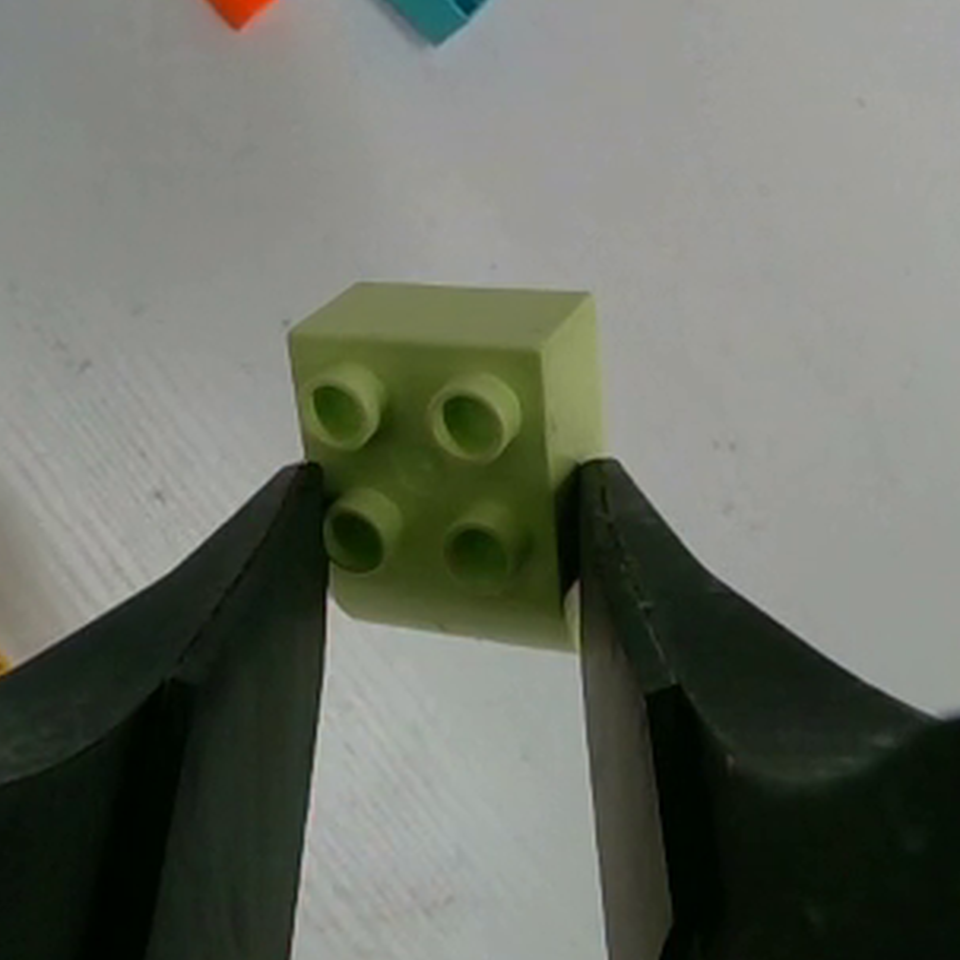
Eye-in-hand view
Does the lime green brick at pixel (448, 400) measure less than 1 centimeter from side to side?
No.
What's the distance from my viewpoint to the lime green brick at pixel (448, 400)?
135 millimeters.
